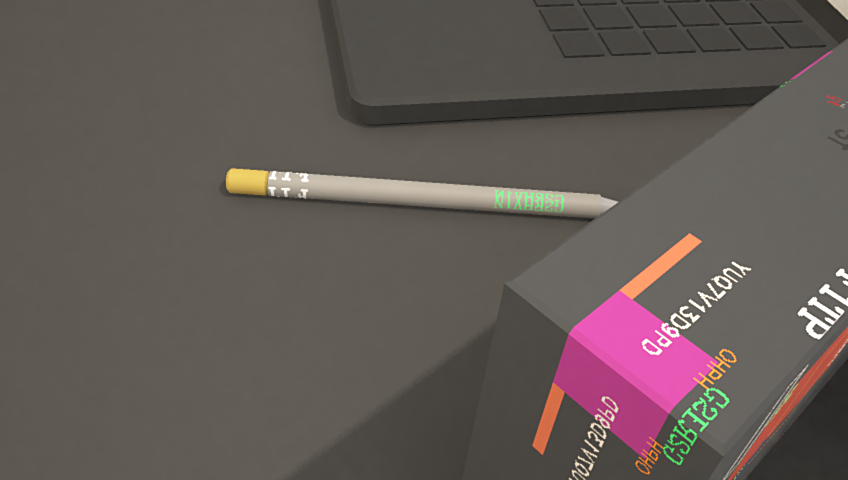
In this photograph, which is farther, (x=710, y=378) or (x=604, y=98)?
(x=604, y=98)

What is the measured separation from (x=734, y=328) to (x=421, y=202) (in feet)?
0.498

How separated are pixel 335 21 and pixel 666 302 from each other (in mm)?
233

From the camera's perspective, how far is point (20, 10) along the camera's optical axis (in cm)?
31.9

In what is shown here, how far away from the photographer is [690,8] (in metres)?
0.332

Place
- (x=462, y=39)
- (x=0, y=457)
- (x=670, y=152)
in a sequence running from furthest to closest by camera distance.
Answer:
(x=462, y=39)
(x=670, y=152)
(x=0, y=457)

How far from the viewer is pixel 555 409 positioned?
116 millimetres

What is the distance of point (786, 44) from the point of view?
0.319m

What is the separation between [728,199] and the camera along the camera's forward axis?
0.410 ft

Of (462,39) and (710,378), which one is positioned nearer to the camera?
(710,378)

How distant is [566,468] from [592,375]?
2.3 cm

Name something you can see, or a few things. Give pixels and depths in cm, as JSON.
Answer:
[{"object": "pen", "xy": [416, 193], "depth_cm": 24.9}]

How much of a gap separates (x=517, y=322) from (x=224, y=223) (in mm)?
151

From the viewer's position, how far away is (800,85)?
150 millimetres

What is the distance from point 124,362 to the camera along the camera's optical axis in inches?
8.08

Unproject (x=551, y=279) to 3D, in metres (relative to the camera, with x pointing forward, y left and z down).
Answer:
(0.110, -0.018, 0.006)

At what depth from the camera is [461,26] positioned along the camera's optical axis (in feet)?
1.021

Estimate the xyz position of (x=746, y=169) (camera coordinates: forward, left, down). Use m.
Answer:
(0.131, -0.053, -0.012)
